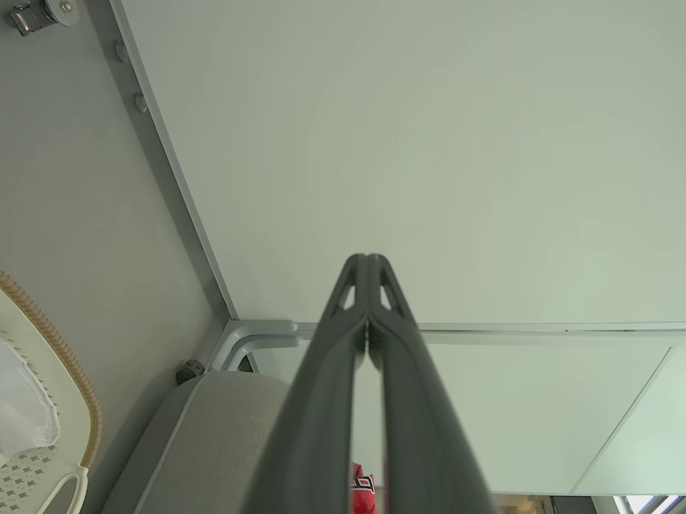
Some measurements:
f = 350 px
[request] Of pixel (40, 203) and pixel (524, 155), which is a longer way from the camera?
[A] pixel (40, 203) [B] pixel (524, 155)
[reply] B
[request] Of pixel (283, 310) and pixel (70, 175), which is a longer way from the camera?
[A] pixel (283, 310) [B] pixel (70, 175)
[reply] A
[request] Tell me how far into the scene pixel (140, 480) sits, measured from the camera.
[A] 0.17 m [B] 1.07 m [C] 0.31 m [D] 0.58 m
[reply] D
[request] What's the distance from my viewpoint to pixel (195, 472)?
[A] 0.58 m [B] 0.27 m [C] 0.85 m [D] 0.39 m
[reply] A
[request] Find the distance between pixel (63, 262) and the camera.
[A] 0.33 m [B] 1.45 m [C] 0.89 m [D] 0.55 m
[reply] D
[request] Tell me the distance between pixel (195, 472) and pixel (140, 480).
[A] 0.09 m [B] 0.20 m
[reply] A
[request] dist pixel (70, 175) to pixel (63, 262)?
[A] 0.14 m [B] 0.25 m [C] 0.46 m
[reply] A
